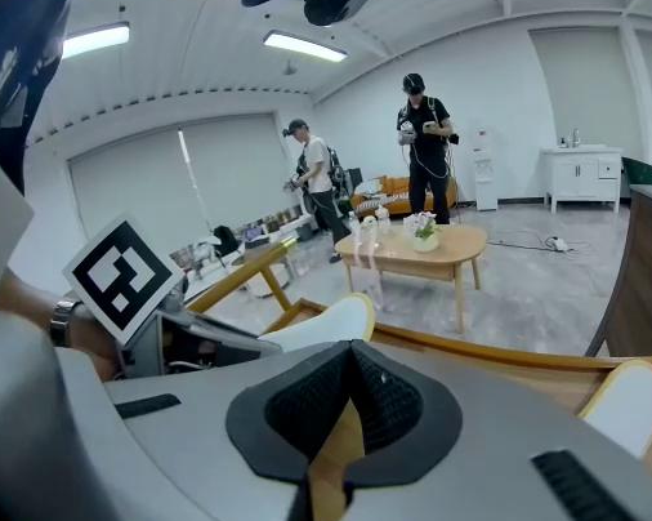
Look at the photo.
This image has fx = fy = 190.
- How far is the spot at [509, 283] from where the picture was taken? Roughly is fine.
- about 96 cm
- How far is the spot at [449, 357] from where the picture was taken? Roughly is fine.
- about 19 cm
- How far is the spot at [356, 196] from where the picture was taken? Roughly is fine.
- about 340 cm
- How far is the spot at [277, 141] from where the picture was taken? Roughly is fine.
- about 327 cm
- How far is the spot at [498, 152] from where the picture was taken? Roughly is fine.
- about 182 cm
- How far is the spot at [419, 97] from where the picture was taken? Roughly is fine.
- about 119 cm
